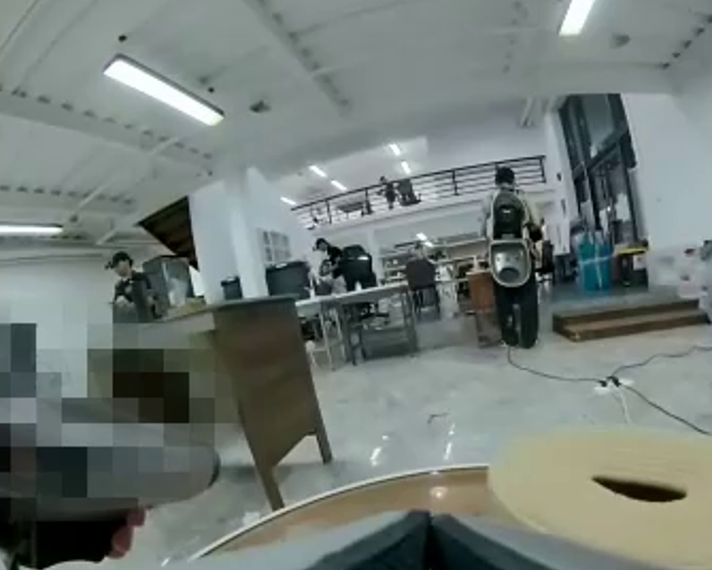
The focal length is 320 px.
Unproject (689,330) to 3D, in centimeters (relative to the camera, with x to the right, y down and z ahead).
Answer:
(291.8, 24.9, 187.6)

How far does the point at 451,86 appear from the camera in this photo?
342.1 centimetres

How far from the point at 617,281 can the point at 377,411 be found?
455.0 centimetres

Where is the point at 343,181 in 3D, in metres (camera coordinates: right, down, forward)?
(-0.277, -2.013, 6.372)

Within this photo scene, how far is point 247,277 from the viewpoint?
4.237 metres

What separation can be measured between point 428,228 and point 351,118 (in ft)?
9.455

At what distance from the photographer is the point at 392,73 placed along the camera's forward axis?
321.1 cm

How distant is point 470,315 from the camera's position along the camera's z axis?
353.0cm

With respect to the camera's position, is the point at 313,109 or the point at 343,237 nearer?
the point at 313,109

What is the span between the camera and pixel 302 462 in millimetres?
1478

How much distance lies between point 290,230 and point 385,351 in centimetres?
348.9

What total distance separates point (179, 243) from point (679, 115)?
7.824 meters

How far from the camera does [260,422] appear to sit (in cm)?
105.7

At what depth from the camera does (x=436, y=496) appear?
12.97 inches

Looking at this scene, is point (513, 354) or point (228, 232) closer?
point (513, 354)

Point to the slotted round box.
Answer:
[655, 503]

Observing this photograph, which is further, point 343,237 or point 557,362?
point 343,237

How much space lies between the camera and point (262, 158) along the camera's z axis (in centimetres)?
430.0
